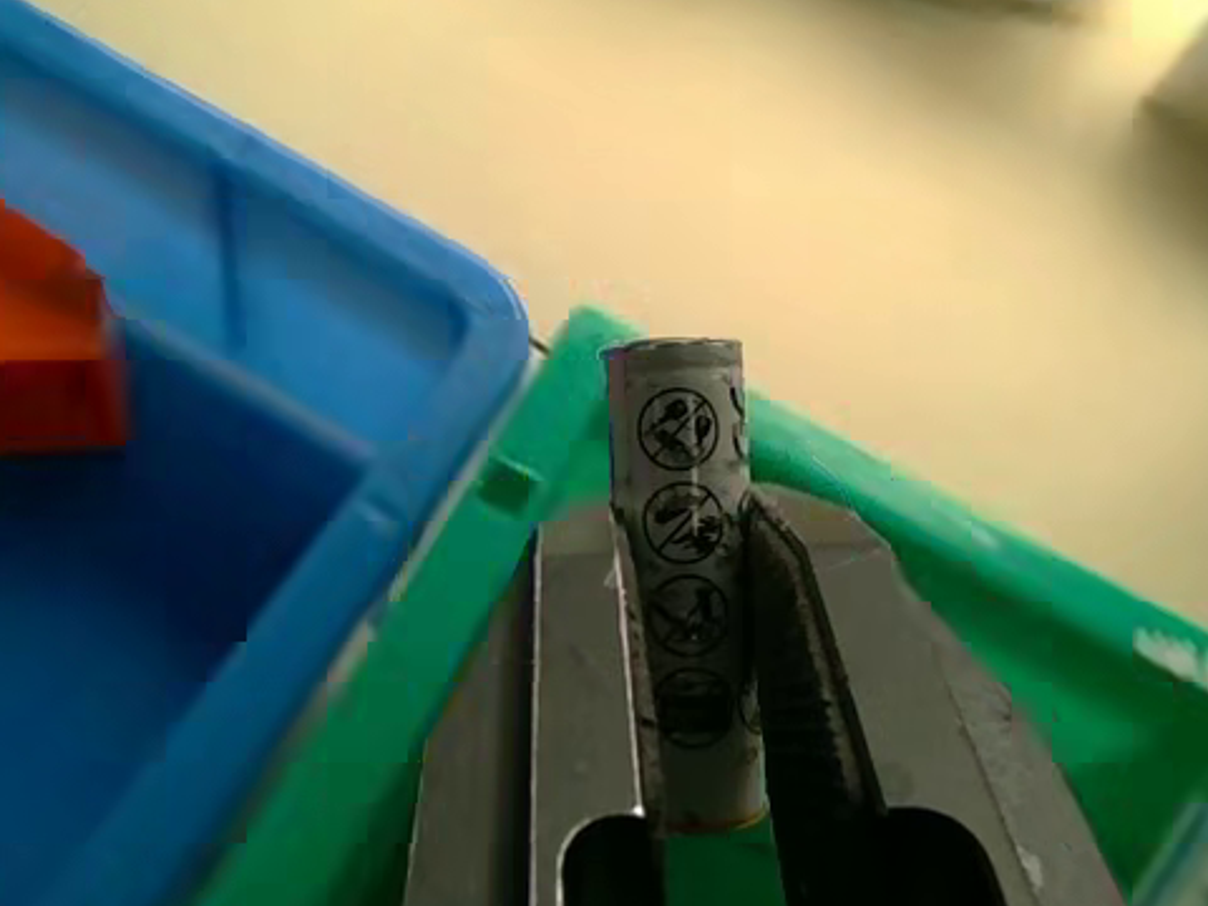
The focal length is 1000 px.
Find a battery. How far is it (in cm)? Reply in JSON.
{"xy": [678, 398], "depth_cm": 9.4}
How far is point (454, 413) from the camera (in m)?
0.153
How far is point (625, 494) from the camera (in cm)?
9.5
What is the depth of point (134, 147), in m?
0.179
